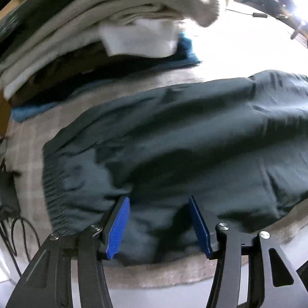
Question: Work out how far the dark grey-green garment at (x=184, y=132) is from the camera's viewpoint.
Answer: Roughly 11.8 cm from the viewpoint.

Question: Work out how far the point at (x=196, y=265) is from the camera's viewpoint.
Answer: Roughly 11.1 cm from the viewpoint.

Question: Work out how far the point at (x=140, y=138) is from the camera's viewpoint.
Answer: Roughly 12.4 cm from the viewpoint.

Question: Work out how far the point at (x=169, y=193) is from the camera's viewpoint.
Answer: Roughly 11.6 cm from the viewpoint.

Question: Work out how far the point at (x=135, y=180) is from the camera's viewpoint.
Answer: Roughly 11.7 cm from the viewpoint.

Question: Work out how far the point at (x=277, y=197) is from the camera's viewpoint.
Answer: Roughly 9.9 cm from the viewpoint.

